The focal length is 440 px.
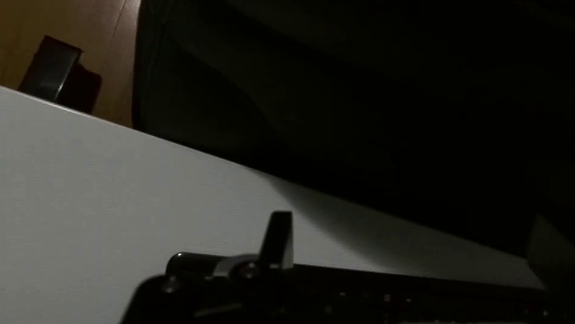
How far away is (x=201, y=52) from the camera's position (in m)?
0.32

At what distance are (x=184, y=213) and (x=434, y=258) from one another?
0.889 feet

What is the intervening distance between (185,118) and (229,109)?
0.05m

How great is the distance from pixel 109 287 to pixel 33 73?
0.73m

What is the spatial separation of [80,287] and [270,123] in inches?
9.30

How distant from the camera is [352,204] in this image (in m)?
0.46

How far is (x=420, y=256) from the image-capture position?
1.548ft

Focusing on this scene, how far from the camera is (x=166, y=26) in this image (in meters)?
0.31

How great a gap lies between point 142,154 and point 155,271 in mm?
112

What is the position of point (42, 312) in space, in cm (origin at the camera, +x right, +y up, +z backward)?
(-22.2, -13.8, -41.8)

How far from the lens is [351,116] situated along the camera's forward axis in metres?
0.33

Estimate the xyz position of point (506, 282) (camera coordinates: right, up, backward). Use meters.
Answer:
(0.256, -0.141, -0.490)

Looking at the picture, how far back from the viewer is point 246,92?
34.3 centimetres

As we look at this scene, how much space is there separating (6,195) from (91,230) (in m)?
0.08

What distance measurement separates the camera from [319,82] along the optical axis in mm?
303

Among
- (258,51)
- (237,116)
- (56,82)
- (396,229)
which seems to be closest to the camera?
(258,51)

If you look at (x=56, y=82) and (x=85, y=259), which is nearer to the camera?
(x=85, y=259)

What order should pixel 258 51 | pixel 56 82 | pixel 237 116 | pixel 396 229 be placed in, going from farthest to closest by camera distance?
pixel 56 82
pixel 396 229
pixel 237 116
pixel 258 51

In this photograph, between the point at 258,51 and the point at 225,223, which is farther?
the point at 225,223

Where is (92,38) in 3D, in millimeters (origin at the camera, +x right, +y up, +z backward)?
(-460, 293, -1114)

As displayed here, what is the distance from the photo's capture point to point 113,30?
1121 mm

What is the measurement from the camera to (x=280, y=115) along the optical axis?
35.6 cm

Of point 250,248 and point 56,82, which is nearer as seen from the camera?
point 250,248
